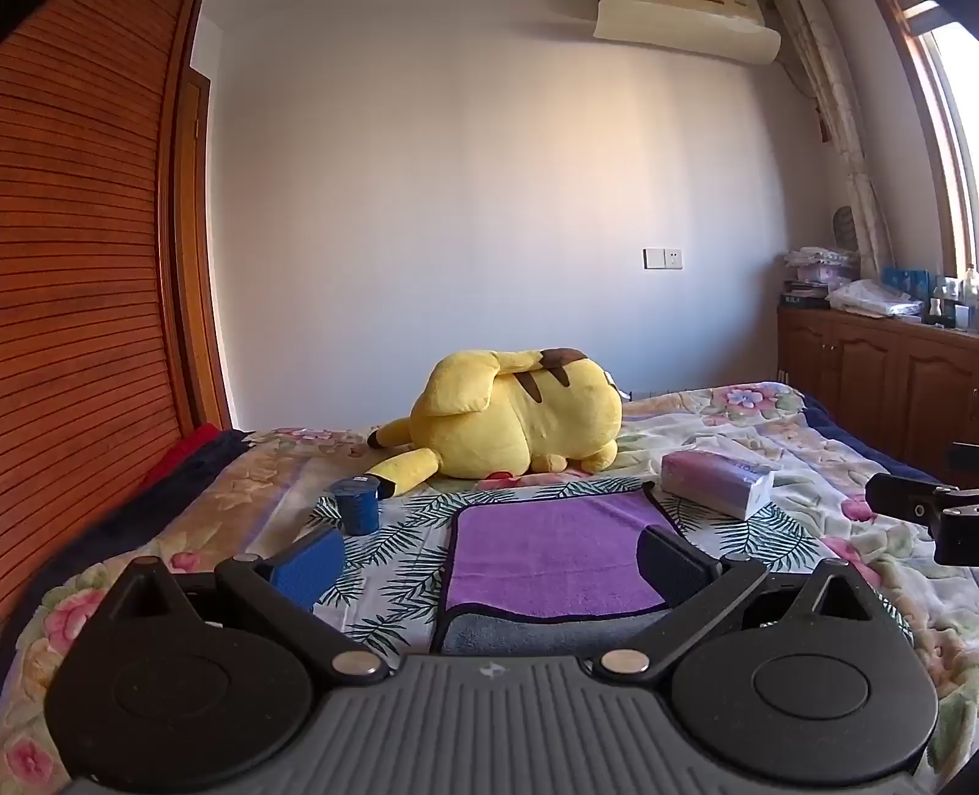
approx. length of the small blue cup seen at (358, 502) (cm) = 8
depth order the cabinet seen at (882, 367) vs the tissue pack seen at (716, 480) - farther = cabinet
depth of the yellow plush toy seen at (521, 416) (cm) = 78
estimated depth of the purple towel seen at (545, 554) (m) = 0.50
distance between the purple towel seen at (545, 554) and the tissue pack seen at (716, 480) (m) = 0.25
